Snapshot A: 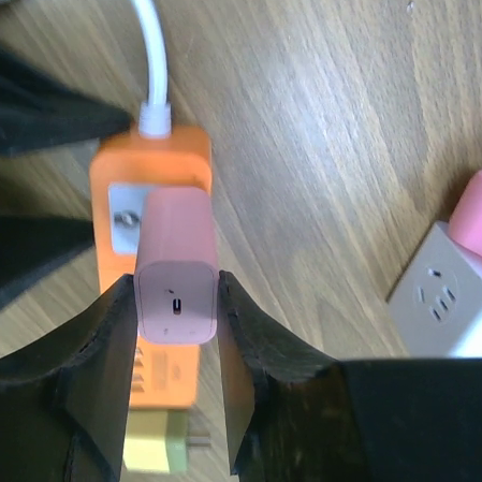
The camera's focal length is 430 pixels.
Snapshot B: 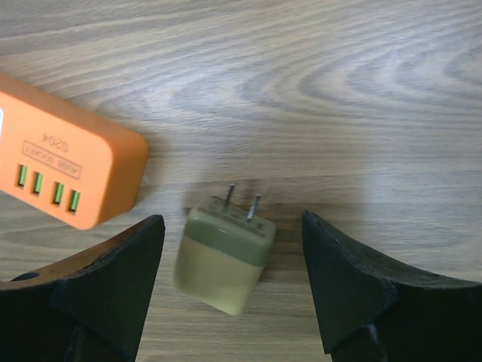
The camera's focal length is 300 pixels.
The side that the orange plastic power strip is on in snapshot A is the left.
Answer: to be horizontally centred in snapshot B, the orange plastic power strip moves right.
